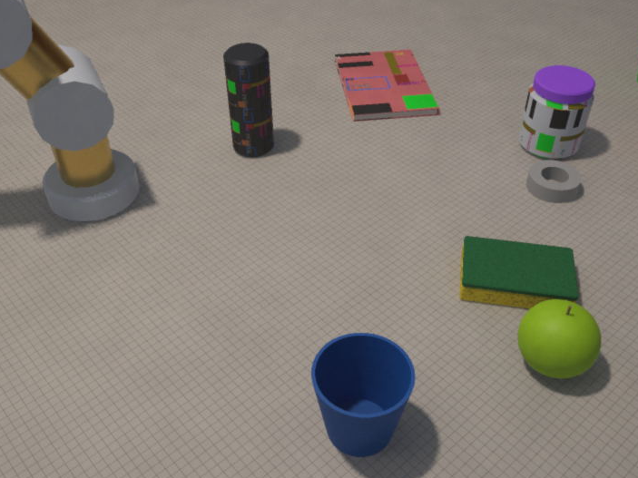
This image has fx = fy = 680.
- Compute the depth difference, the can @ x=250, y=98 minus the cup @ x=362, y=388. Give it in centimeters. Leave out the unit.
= 22.0
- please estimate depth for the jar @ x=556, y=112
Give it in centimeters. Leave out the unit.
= 81.0
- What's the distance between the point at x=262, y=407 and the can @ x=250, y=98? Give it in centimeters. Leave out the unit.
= 38.1
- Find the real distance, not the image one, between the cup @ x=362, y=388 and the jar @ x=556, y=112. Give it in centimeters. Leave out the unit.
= 43.4
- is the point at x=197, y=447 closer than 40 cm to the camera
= no
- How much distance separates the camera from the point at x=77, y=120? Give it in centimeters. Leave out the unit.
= 69.7
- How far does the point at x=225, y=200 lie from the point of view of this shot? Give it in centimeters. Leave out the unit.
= 80.2
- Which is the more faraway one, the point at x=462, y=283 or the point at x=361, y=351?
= point at x=462, y=283
